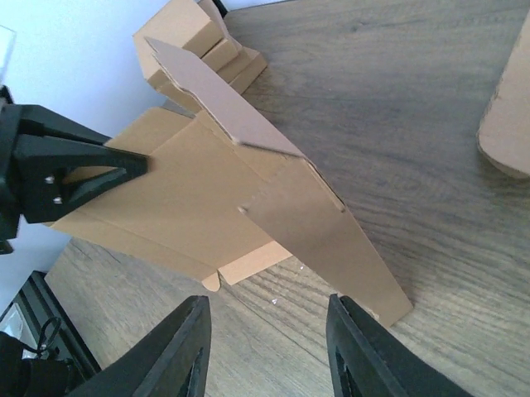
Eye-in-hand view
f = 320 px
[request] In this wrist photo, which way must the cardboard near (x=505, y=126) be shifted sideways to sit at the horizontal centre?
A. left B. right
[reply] A. left
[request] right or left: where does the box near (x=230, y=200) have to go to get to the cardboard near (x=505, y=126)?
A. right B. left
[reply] A. right
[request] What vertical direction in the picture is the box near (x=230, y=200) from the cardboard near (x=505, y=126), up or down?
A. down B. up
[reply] A. down
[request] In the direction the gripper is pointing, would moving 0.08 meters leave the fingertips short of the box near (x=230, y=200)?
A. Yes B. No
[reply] A. Yes
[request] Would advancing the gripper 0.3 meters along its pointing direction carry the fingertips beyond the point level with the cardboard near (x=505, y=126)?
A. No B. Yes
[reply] B. Yes
